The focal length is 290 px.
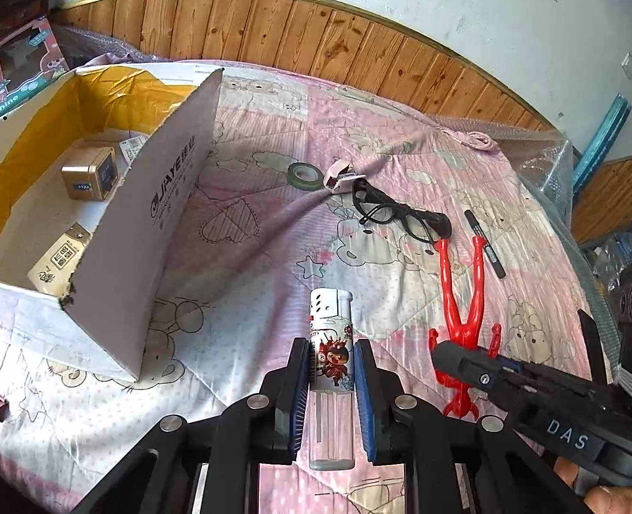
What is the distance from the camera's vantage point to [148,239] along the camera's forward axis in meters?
0.177

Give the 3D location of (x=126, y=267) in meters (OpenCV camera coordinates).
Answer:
(-0.113, 0.005, 0.144)

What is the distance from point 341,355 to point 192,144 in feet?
0.780

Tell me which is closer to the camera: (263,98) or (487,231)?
(487,231)

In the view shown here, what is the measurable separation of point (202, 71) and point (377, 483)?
44.4 centimetres

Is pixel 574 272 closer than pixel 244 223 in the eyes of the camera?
No

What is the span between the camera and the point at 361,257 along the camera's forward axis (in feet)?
1.016

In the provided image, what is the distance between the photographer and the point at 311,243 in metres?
0.302

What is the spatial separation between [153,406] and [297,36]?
73.3 centimetres

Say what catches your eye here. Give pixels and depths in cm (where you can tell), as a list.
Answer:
- bed (424,152): 55.9 cm
- small tan packet (58,262)
- lighter (332,330): 12.0 cm
- cardboard box (144,246): 17.2 cm

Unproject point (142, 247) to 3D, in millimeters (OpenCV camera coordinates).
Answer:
(-118, -8, 170)

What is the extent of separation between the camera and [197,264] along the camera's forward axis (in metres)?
0.248

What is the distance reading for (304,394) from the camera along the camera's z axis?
0.095 m

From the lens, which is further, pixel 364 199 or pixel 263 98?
pixel 263 98

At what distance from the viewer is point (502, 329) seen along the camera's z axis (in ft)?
1.009

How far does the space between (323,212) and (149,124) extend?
27.0cm

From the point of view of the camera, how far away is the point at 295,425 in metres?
0.071

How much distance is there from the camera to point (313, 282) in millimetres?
272
